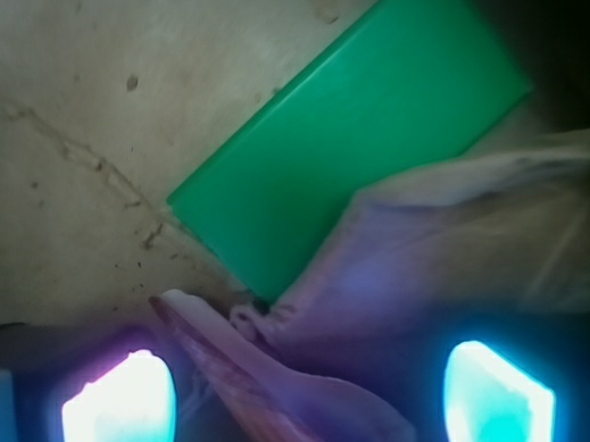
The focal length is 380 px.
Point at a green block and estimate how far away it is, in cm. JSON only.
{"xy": [356, 123], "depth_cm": 6.3}
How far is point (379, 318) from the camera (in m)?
0.076
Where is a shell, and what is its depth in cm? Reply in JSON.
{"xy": [327, 400], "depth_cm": 7.2}
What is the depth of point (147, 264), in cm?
7.9
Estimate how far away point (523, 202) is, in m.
0.075
